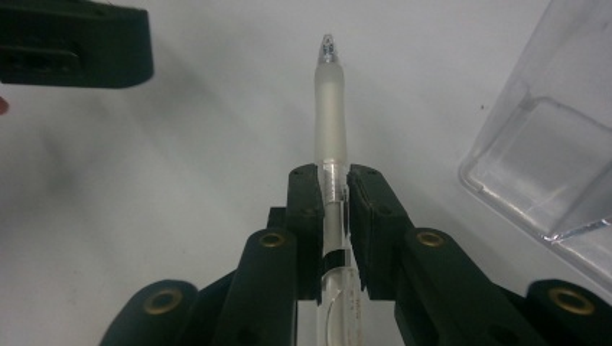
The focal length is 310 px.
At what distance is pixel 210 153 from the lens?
0.178 metres

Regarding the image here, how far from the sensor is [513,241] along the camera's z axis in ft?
0.415

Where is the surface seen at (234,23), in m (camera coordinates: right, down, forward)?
(-0.048, -0.100, 0.210)

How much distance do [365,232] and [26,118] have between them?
0.880 feet

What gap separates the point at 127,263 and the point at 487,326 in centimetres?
17.2

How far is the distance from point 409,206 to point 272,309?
10.6 centimetres

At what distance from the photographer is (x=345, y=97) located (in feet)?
0.557

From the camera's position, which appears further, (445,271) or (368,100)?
(368,100)

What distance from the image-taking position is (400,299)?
0.229 feet

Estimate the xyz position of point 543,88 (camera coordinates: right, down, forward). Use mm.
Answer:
(111, -39, 145)

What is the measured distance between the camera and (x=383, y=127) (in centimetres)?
15.8

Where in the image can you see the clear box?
[547, 157]

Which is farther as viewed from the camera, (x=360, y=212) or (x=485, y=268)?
(x=485, y=268)

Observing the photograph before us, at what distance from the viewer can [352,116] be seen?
165 mm

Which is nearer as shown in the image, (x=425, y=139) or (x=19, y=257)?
(x=425, y=139)

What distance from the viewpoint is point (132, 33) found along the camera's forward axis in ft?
0.297

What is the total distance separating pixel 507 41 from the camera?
15.8 centimetres

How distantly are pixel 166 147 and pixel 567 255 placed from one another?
20.1 centimetres
